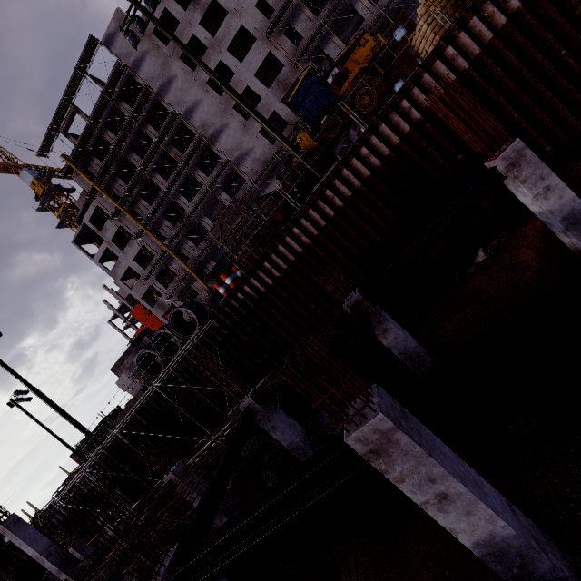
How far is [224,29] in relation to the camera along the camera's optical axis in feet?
103

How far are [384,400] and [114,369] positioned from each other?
22647 millimetres

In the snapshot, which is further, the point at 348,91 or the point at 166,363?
the point at 166,363

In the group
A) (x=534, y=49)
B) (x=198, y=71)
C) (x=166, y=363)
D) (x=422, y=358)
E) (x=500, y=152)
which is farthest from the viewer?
(x=198, y=71)

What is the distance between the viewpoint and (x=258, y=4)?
31.6m

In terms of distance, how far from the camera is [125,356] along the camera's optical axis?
20750mm

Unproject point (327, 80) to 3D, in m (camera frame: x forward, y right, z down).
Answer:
(13.59, 1.72, -9.83)

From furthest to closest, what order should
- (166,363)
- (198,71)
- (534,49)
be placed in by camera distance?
(198,71) > (166,363) > (534,49)

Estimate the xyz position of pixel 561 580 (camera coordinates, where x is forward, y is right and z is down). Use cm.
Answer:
(354, 330, 353)

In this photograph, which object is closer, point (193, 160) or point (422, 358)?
point (422, 358)

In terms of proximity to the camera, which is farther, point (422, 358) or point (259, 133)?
point (259, 133)

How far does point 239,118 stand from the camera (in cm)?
3359

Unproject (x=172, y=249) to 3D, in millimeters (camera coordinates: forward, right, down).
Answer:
(39406, -15947, -5603)

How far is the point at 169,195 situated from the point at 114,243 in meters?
12.2

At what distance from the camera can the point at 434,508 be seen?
3.57 meters

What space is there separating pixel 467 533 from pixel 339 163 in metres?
11.1

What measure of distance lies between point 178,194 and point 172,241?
596cm

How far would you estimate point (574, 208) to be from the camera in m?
6.70

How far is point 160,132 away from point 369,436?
3985cm

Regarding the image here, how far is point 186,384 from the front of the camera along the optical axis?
15461 millimetres

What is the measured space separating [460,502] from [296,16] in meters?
40.8

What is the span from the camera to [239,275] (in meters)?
15.6

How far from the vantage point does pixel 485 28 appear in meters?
9.51
